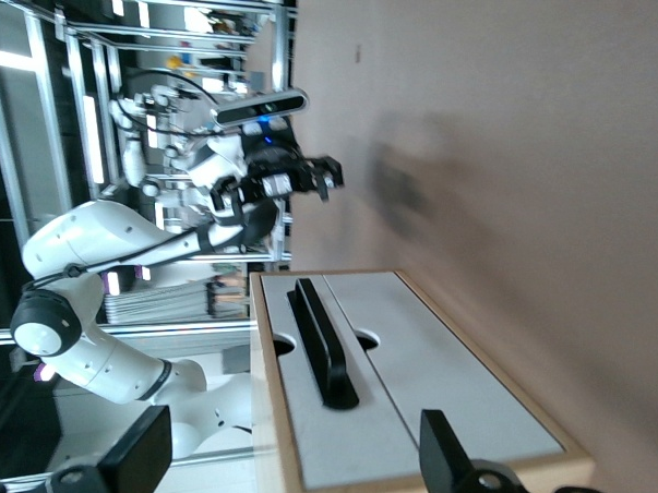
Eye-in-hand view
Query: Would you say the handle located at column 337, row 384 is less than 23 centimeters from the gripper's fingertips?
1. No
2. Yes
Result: 2.
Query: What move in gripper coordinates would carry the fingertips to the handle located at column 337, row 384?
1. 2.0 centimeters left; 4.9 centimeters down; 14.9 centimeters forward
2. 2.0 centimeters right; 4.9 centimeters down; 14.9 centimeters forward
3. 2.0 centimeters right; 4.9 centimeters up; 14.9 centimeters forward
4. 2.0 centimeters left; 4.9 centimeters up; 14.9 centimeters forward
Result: 2.
